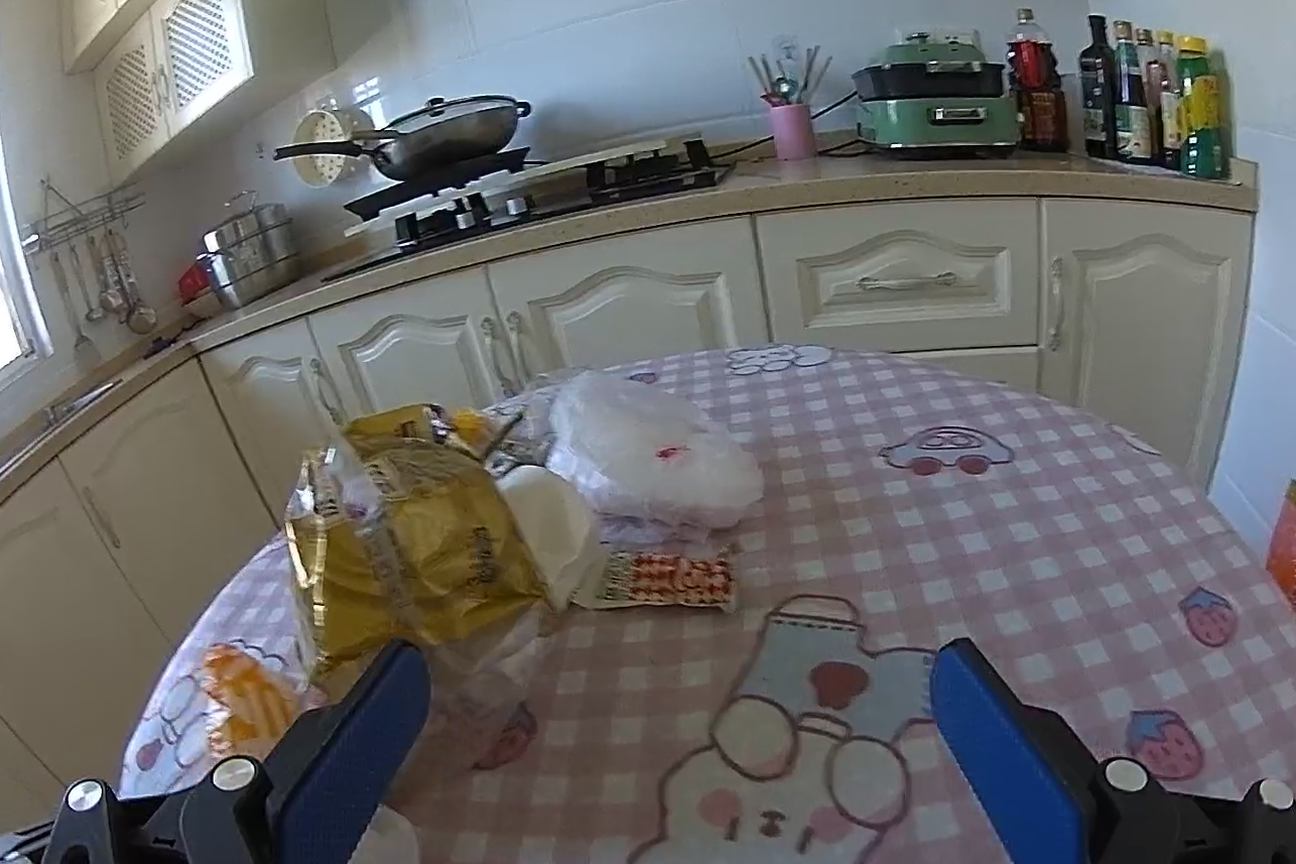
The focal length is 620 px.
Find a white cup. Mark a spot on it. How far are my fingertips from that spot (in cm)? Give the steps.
Where the fingertips would meet: pixel (681, 642), depth ≈ 12.9 cm
White cup: pixel (554, 530), depth ≈ 24.6 cm
Ahead = object depth - fingertip depth = 24.6 - 12.9 = 11.7 cm
Right of the fingertips ≈ -5.0 cm
Down from the fingertips ≈ -1.2 cm
Distance = sqrt(ahead^2 + right^2 + down^2) = sqrt(11.7^2 + (-5.0)^2 + (-1.2)^2) = 12.8 cm
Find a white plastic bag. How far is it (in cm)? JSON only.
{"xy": [650, 450], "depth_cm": 27.8}
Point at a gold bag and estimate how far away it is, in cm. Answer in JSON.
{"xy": [418, 561], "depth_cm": 18.3}
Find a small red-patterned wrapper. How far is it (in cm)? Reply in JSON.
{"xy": [675, 581], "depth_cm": 25.1}
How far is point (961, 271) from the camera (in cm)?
75.4
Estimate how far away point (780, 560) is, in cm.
26.1
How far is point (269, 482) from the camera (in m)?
1.231
